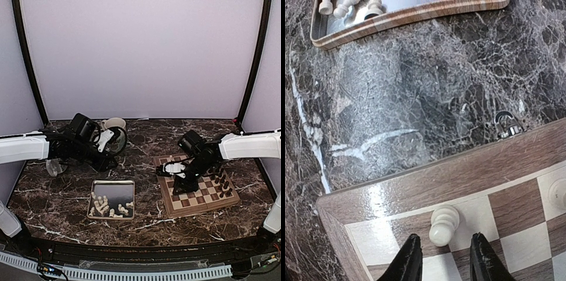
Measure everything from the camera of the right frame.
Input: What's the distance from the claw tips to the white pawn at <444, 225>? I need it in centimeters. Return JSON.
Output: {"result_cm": 1.4}
